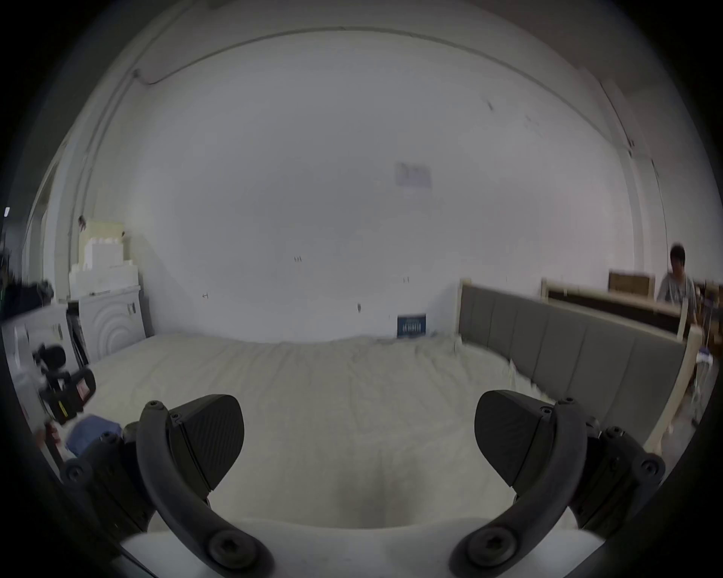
**Question:** Does the camera see the point at (x=494, y=161) at a greater distance than the point at (x=275, y=396)?
A: Yes B: No
**Answer:** A: Yes

**Question:** Could you figure out which of the point at (x=431, y=473) and the point at (x=479, y=120) is farther away?
A: the point at (x=479, y=120) B: the point at (x=431, y=473)
**Answer:** A: the point at (x=479, y=120)

**Question:** Tell me how far into the scene the point at (x=340, y=377) sits, measured from the camera.
A: 49 cm B: 118 cm C: 184 cm D: 76 cm
**Answer:** D: 76 cm

**Question:** Please report the distance between the lens and the point at (x=505, y=149).
A: 67 cm B: 114 cm C: 39 cm
**Answer:** B: 114 cm

